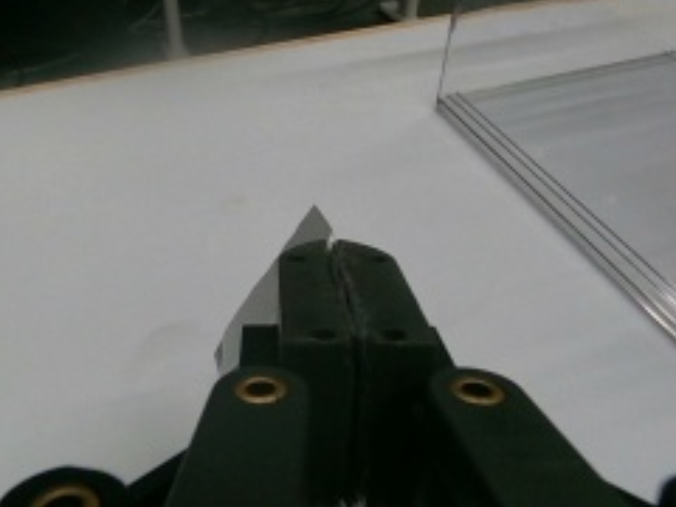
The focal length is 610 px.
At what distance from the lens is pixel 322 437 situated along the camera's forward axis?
82 millimetres

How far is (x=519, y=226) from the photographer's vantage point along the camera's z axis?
0.244 m

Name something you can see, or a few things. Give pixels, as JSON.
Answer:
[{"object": "thin silvery packet", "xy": [302, 235]}]

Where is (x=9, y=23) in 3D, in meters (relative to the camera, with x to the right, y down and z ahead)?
(-0.825, -0.579, 1.456)

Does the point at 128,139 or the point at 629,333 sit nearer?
the point at 629,333

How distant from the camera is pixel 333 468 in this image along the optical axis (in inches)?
3.24

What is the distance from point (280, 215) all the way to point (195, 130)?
0.240 ft

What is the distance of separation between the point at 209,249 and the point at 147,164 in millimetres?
63

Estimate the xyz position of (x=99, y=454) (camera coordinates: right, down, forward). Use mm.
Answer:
(-66, 56, 163)

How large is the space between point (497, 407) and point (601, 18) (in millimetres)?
293

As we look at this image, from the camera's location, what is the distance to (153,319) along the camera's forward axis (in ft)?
0.653

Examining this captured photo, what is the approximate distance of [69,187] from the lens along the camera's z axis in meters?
0.246

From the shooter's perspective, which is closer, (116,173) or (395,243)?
(395,243)

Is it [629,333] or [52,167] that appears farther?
[52,167]

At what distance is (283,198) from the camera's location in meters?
0.248

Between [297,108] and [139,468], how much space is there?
0.192m

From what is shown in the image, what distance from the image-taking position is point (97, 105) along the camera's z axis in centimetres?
29.4

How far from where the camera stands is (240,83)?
0.314 meters
